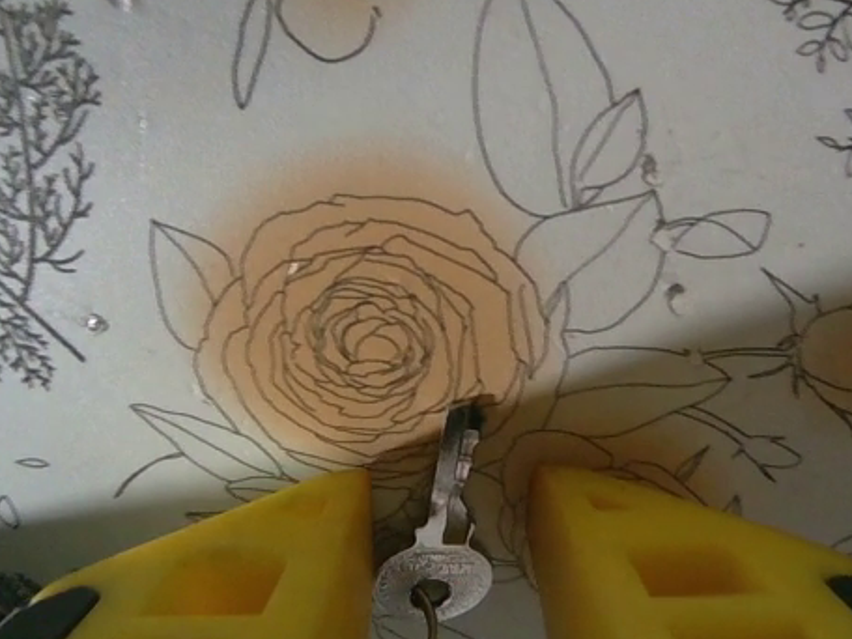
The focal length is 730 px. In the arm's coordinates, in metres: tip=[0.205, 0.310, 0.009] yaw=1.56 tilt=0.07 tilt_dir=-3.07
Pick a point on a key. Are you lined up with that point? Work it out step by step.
Key: at (432, 583)
Spot straight below the gripper: (461, 503)
Offset right in the image ≈ -0.004 m
Offset up in the image ≈ -0.011 m
Image right, in the arm's axes = (cos(yaw), sin(yaw)) = (cos(1.56), sin(1.56)) = (0.011, 1.000)
Image up, in the arm's axes = (-sin(yaw), cos(yaw)) = (-1.000, 0.011)
Move = offset right * image right + offset up * image up = -0.004 * (0.011, 1.000) + (-0.011) * (-1.000, 0.011) = (0.011, -0.004) m
Goal = tip + move = (0.205, 0.310) + (0.011, -0.004) = (0.216, 0.306) m
Length of the move = sqrt(0.011^2 + (-0.004)^2) = 0.012 m
Lined up (within 0.02 m)? 0.012 < 0.02, so yes
